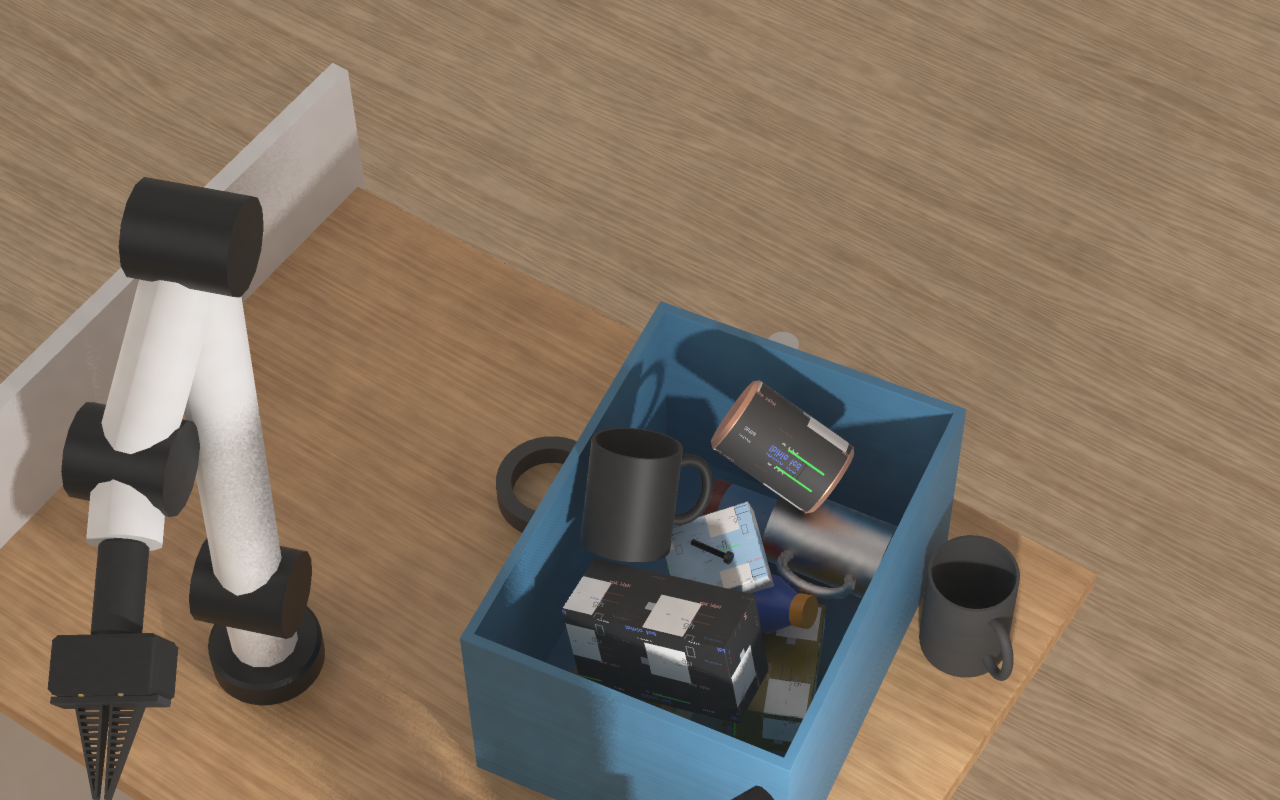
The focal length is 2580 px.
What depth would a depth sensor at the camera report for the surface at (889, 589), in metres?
2.24 m

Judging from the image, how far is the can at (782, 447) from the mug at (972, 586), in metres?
0.26 m

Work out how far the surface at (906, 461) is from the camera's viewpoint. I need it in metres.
2.38 m

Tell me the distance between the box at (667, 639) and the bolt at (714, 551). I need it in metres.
0.12 m

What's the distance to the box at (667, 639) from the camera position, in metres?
2.19 m

